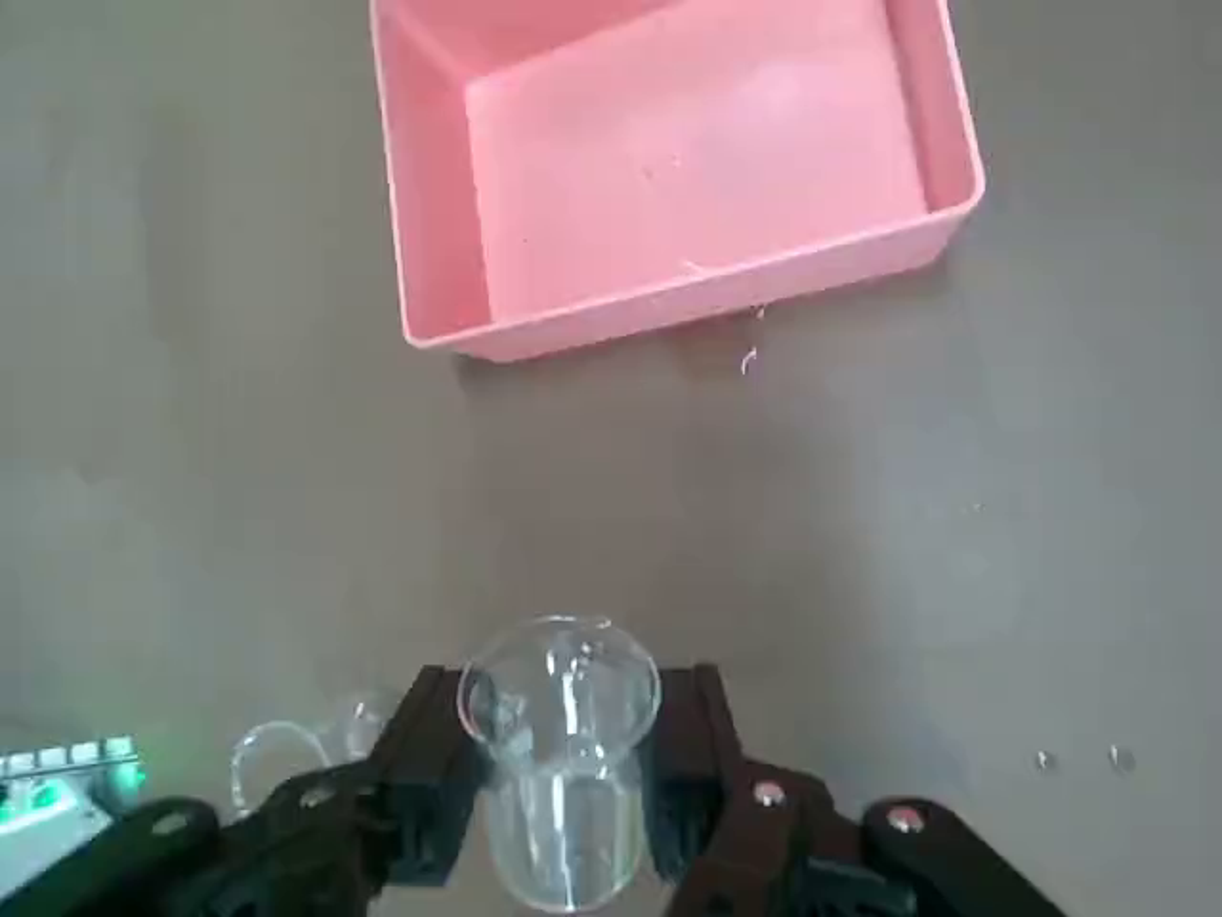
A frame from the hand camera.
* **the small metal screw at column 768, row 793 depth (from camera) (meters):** 0.102
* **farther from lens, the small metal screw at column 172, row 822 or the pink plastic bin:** pink plastic bin
